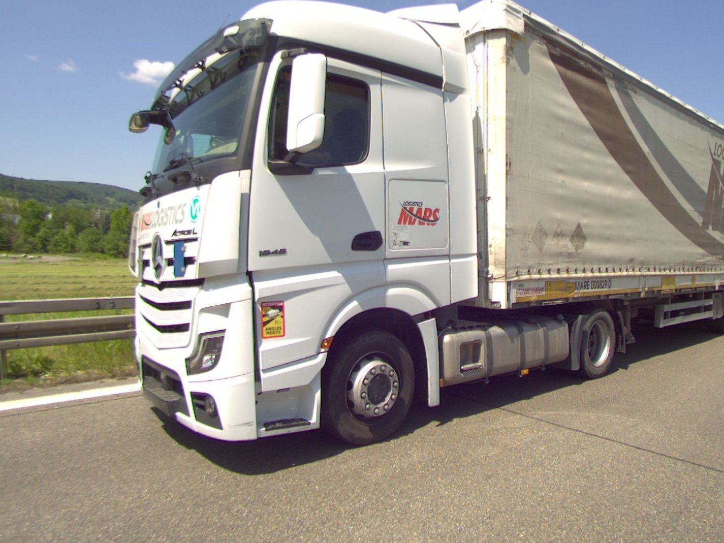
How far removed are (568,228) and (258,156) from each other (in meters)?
3.77

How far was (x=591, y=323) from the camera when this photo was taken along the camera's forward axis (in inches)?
239

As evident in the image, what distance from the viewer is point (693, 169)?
27.2 ft

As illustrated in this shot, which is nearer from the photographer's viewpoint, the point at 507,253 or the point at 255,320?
the point at 255,320

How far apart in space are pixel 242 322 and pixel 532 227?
3269 millimetres

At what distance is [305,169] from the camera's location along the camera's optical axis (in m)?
3.76

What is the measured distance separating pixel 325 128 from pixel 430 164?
1.29m

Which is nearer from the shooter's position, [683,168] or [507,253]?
[507,253]

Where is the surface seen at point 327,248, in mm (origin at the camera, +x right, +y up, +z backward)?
(-265, 168, -3901)

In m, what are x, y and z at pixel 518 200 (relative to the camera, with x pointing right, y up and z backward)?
(1.63, 0.71, -5.15)

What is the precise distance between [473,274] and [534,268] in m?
0.93

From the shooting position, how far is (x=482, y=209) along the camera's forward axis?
5.32 metres

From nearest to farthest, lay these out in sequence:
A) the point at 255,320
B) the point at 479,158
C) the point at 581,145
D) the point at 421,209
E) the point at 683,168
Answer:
the point at 255,320, the point at 421,209, the point at 479,158, the point at 581,145, the point at 683,168

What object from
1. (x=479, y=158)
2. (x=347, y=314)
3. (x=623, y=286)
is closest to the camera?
(x=347, y=314)

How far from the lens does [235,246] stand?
3.59 m

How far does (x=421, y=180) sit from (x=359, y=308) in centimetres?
127

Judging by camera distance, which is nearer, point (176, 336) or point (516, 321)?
point (176, 336)

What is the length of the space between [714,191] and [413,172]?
7534 millimetres

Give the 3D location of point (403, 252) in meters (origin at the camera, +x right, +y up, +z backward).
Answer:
(0.36, 0.16, -4.33)

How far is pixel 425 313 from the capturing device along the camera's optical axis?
451 cm

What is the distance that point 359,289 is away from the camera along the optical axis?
4.06 m

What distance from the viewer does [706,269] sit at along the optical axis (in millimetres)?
8592

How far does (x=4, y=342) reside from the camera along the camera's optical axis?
6183 mm
